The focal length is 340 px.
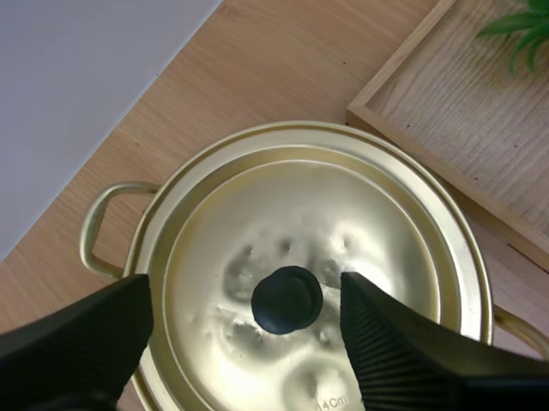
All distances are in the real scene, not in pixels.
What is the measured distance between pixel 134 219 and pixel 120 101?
0.100 m

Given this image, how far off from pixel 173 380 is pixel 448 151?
20.7cm

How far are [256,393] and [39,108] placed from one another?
0.985ft

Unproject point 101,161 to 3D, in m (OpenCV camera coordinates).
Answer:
(-0.146, -0.035, 0.271)

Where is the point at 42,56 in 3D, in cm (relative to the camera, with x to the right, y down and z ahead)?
(-21.7, -13.6, 30.1)

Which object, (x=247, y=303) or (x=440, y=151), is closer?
(x=247, y=303)

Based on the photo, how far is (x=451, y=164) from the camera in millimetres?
212

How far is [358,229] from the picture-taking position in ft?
0.512

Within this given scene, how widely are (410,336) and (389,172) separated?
4.00 inches

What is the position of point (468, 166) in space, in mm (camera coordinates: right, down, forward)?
(119, -24, 210)

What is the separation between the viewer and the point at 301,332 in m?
0.149

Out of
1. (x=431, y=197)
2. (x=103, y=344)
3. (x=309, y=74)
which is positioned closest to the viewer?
(x=103, y=344)

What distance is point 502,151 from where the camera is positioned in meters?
0.207

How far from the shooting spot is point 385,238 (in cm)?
15.4

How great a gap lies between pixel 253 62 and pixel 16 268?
10.04 inches

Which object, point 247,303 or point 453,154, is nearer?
point 247,303

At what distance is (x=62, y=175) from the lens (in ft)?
0.893

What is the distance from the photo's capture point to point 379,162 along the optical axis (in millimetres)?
159

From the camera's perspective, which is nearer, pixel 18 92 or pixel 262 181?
pixel 262 181

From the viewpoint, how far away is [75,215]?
0.268 m

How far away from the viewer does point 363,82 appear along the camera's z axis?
0.789ft

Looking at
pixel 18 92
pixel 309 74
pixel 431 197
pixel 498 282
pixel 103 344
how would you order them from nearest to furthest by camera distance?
1. pixel 103 344
2. pixel 431 197
3. pixel 498 282
4. pixel 309 74
5. pixel 18 92

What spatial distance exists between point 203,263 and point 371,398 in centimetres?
10.4
